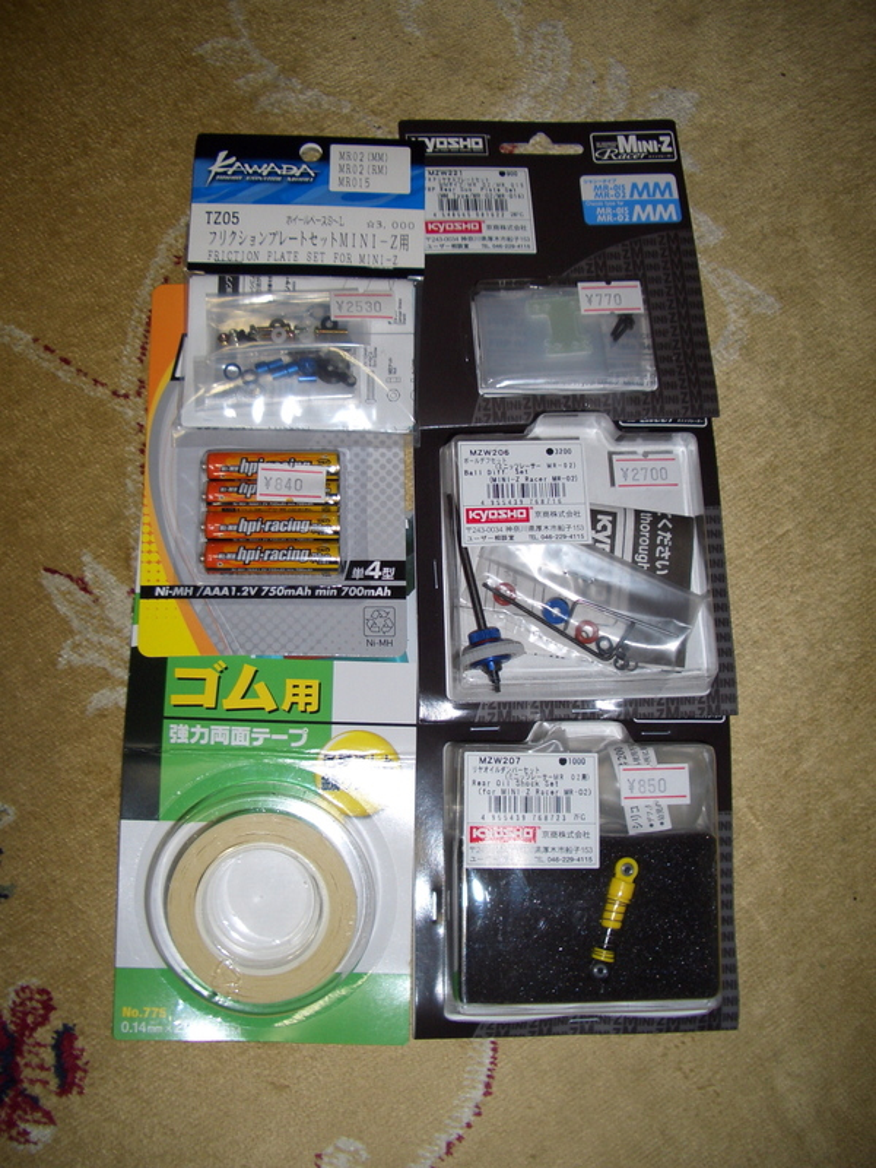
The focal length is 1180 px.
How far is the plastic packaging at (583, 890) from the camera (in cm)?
36.7
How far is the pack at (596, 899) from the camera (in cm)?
36.9
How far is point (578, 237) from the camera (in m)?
0.41
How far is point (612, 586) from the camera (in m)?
0.38
